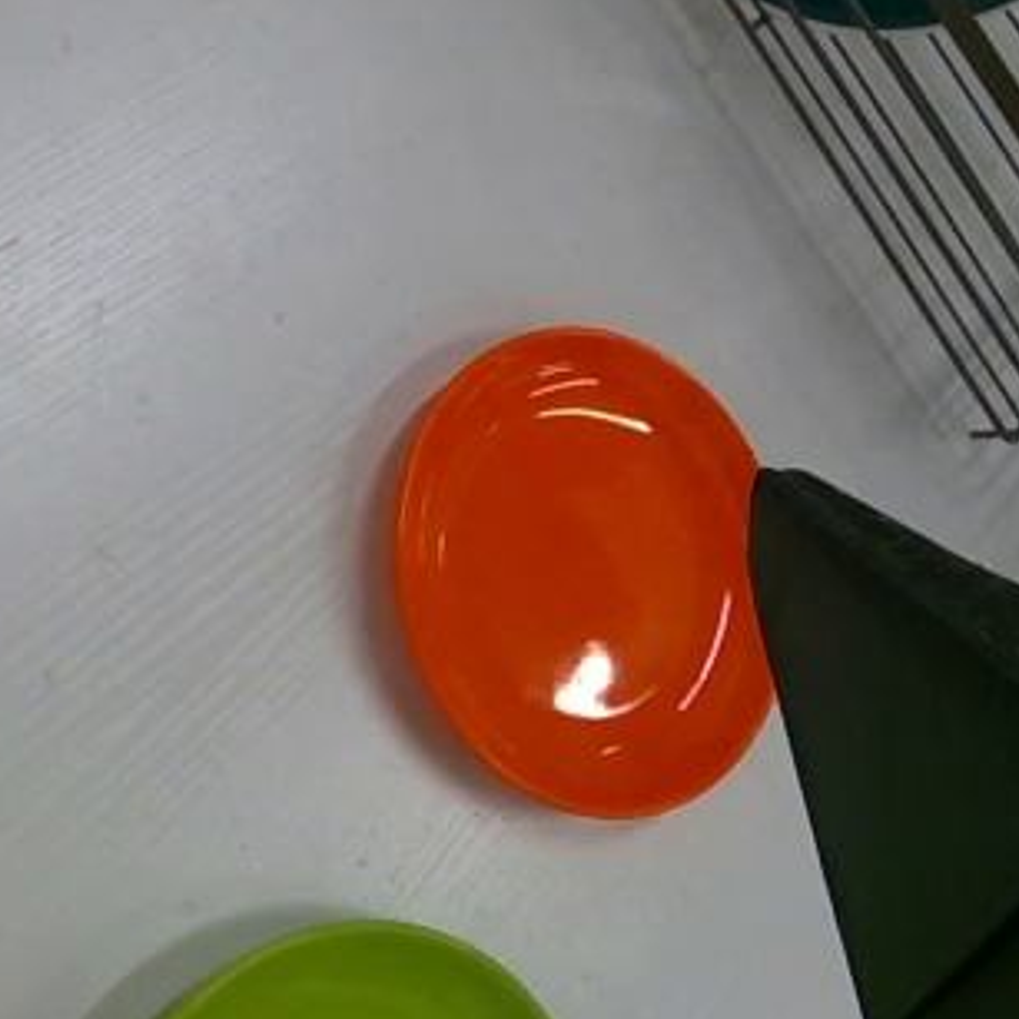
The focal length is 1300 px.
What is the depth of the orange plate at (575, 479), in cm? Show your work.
True size ≈ 14.8 cm
Opposite edges: (561, 329), (597, 815)
Apparent size = √((597 - 561)² + (815 - 329)²) = 487 px
Distance from the camera = focal length · true size / apparent size = 1300 · 14.8 / 487 = 39.5 cm
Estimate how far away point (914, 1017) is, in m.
0.10
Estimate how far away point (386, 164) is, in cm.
42.0
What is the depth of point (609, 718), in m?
0.40
